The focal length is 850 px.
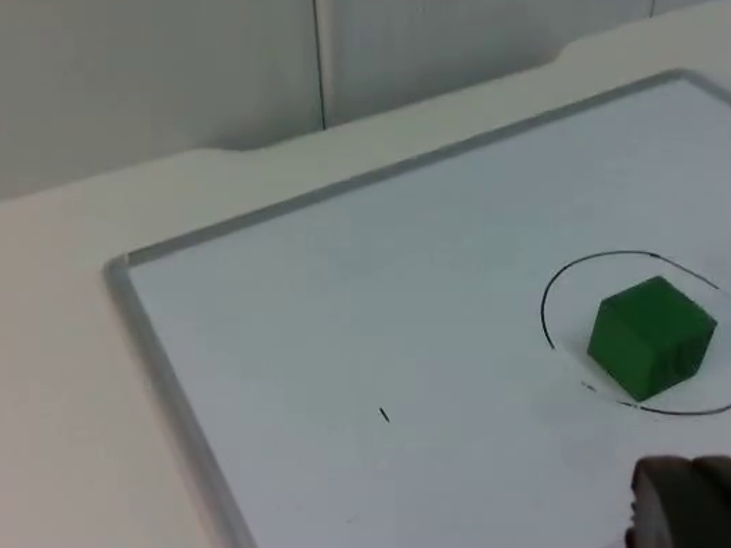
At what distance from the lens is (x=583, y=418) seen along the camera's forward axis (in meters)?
0.529

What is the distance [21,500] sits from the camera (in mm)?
500

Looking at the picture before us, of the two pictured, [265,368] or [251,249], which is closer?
[265,368]

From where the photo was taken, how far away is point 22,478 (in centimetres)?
51.3

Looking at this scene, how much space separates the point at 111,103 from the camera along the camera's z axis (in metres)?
0.727

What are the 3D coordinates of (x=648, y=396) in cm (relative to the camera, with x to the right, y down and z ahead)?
(17.7, 7.7, 53.5)

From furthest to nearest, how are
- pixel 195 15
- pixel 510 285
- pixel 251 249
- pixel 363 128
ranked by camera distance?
1. pixel 363 128
2. pixel 195 15
3. pixel 251 249
4. pixel 510 285

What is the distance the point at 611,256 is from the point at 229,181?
1.079ft

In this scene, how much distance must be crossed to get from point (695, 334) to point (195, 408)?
313 millimetres

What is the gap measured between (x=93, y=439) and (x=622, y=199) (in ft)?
1.457

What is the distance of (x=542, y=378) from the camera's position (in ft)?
1.818

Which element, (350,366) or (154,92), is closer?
(350,366)

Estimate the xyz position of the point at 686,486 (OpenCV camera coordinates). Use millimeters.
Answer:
(40, 26, 106)

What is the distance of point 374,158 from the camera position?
2.515ft

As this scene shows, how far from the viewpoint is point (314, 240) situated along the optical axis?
2.204 feet

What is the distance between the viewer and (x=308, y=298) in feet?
2.036

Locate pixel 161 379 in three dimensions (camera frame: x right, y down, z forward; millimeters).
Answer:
(-137, 71, 567)

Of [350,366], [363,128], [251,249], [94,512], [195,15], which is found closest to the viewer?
[94,512]

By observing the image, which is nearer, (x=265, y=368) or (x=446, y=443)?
(x=446, y=443)

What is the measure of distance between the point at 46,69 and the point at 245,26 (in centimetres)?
17.0

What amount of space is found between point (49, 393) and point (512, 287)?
330mm

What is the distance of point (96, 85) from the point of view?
71.2 cm

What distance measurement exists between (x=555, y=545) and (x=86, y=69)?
0.514 meters
